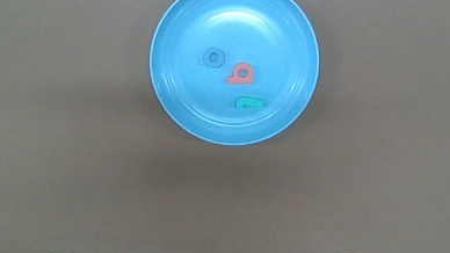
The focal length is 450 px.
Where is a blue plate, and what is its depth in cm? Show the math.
Position in the image: (233, 53)
Endpoints: (150, 60), (318, 60)
Apparent span = 318 - 150 = 168 px
True span ~ 19.7 cm
Depth = focal length * true span / apparent span = 450 * 19.7 / 168 = 52.8 cm
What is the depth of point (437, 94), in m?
0.56
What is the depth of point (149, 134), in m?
0.56
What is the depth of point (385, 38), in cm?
54.8
